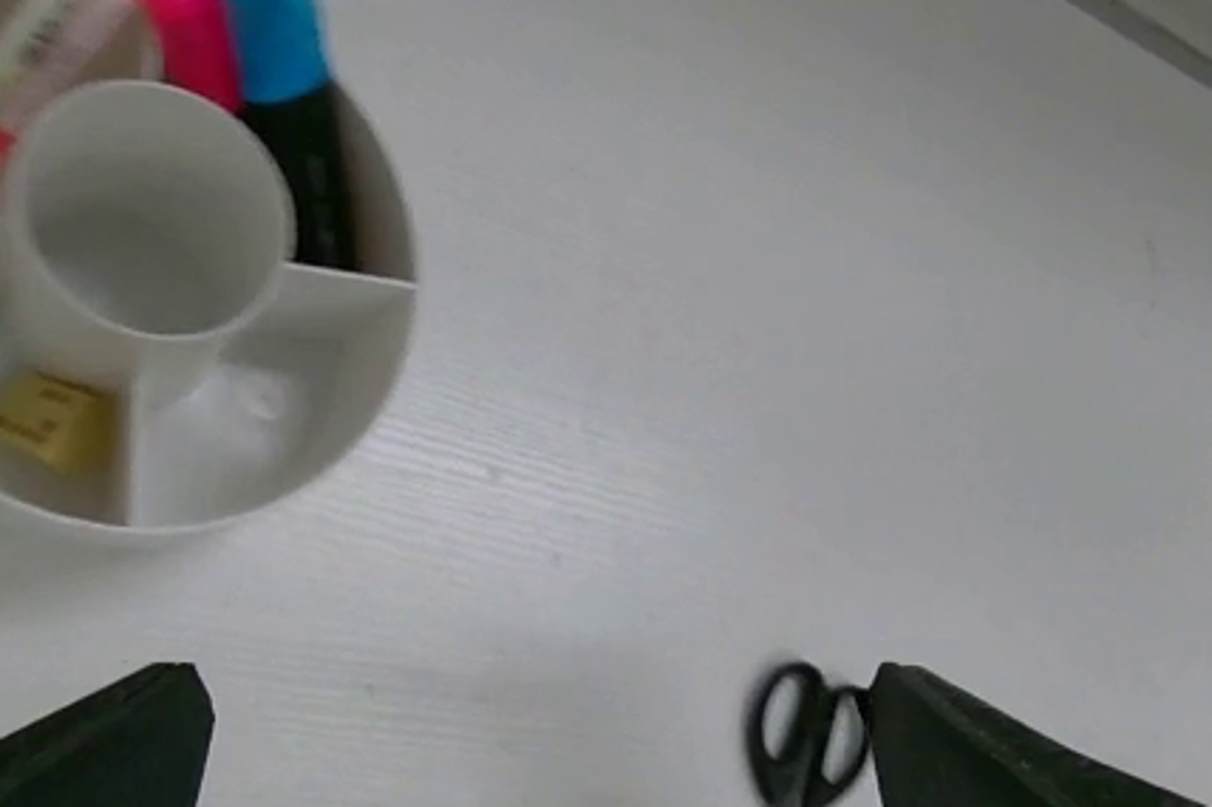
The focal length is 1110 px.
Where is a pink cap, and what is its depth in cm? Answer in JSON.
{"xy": [191, 26], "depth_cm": 27.7}
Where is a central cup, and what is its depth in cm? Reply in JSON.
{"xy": [154, 216], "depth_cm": 28.3}
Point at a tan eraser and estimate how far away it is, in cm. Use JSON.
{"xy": [43, 417], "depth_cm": 29.7}
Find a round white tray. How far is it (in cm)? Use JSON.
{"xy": [349, 338], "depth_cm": 33.2}
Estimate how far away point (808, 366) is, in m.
0.502
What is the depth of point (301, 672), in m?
0.386
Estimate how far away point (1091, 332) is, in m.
0.598
